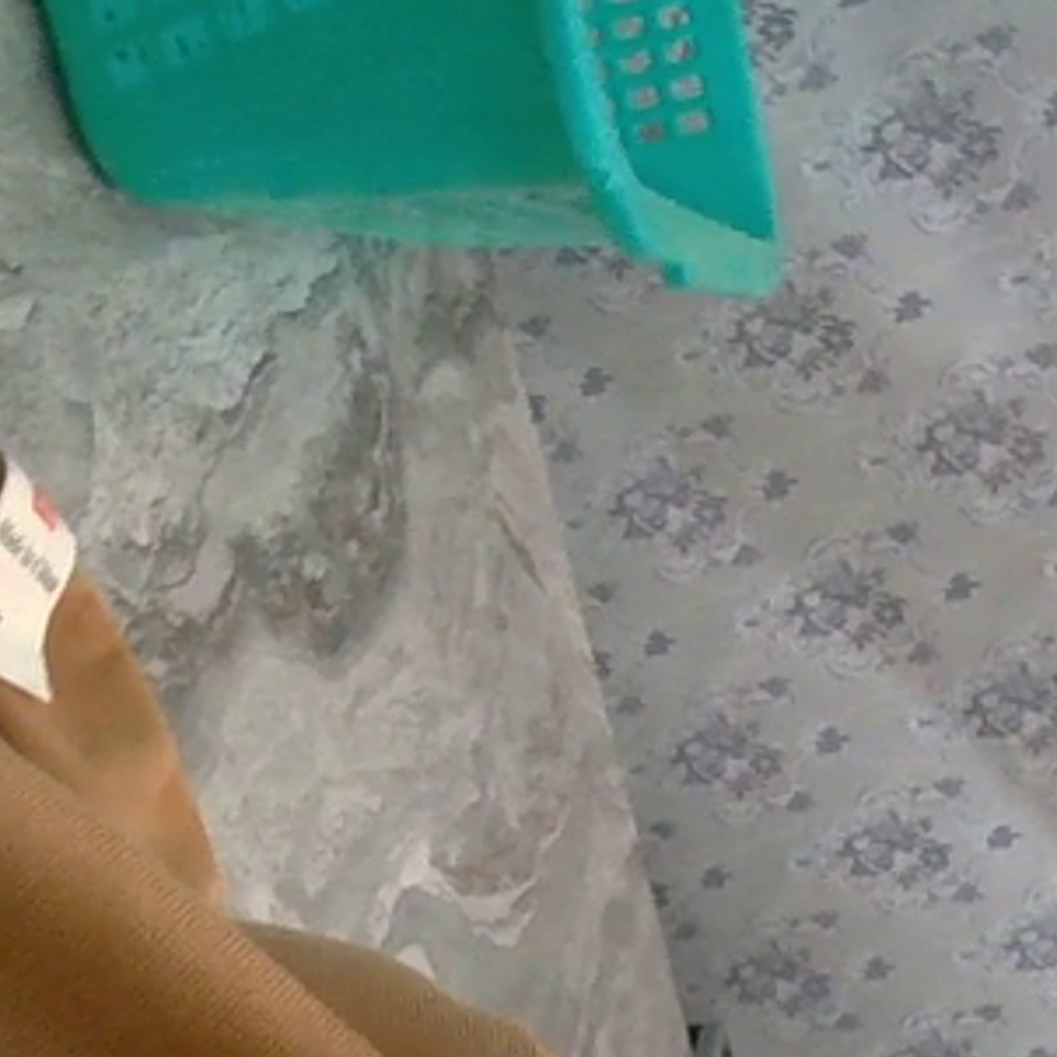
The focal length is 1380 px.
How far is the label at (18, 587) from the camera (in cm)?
20.8
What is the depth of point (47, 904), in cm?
12.4
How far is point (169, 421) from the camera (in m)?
0.276
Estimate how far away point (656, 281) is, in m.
0.548
